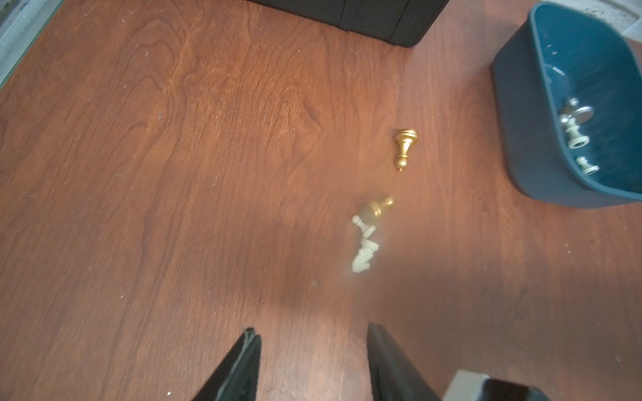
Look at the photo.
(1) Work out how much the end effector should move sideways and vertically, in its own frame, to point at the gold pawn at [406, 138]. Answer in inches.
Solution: 4.1 inches right, 1.3 inches up
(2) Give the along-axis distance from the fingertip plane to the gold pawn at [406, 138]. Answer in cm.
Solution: 20.1 centimeters
